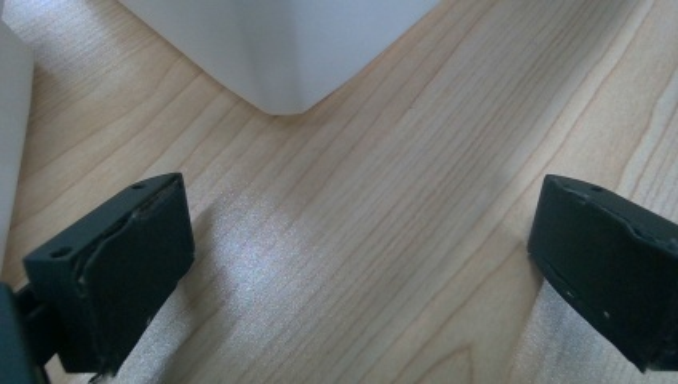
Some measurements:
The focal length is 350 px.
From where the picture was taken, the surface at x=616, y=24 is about thirteen centimetres away.
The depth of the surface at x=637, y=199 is ten centimetres.
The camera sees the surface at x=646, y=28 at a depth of thirteen centimetres.
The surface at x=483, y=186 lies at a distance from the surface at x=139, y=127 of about eleven centimetres.
